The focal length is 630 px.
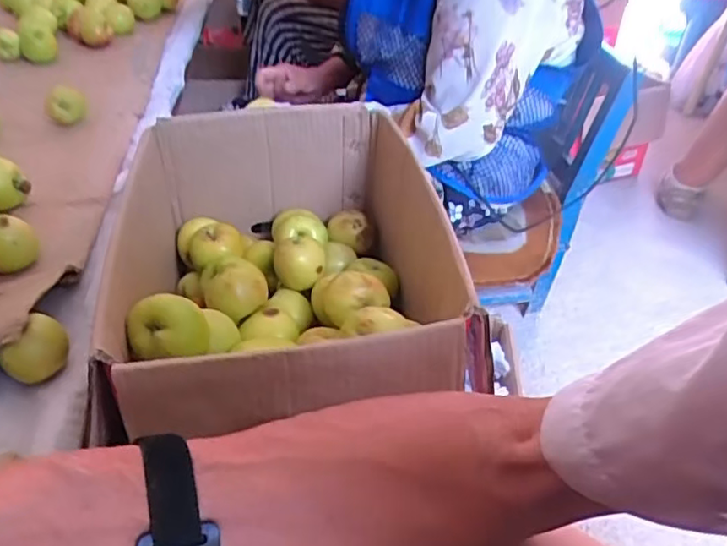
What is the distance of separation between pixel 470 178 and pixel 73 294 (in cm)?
53.0

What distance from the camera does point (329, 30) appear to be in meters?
1.381

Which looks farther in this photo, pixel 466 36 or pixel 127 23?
pixel 127 23

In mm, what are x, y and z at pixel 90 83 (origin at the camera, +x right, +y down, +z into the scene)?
(-411, -286, 931)

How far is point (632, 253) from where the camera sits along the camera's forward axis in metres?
1.440

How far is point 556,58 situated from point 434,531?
0.726 metres

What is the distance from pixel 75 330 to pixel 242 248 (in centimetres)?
23.1

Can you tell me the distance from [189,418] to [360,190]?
0.472 metres

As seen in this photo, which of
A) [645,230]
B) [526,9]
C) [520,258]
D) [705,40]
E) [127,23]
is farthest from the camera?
[705,40]

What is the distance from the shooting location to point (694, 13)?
7.824 ft

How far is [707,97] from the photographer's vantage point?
2062 millimetres

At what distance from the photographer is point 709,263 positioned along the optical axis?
145.7 cm

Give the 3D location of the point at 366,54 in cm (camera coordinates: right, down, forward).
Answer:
(0.3, -31.4, 90.3)

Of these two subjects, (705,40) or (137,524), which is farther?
(705,40)

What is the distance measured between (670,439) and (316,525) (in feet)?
0.512

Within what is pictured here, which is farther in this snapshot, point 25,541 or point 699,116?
point 699,116

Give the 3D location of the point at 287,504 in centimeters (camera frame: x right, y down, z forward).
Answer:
(-3.5, 10.5, 28.4)

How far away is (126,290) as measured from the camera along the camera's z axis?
54.3cm

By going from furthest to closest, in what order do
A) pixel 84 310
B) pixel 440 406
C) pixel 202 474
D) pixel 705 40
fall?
1. pixel 705 40
2. pixel 84 310
3. pixel 440 406
4. pixel 202 474

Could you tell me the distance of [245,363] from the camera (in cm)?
42.2

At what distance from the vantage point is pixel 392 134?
2.276 ft

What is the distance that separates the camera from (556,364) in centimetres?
112.2
